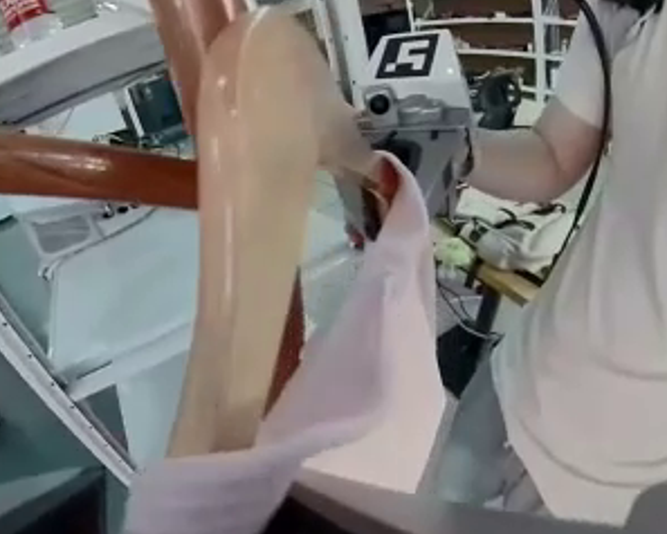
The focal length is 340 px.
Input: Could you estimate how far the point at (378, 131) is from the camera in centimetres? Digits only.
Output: 35.3
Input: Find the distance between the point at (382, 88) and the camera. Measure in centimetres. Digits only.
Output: 34.0
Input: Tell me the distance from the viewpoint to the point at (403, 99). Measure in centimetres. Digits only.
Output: 34.6
